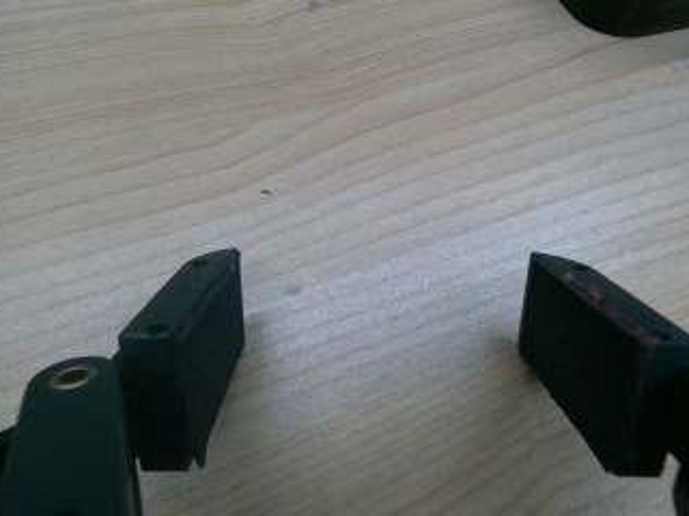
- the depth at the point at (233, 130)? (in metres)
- 0.139m.
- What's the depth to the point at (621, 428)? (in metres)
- 0.064m.
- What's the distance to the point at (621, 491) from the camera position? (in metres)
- 0.094m.
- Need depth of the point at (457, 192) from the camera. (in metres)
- 0.130m.
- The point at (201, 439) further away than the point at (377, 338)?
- No.
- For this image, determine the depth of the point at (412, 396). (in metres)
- 0.102m.
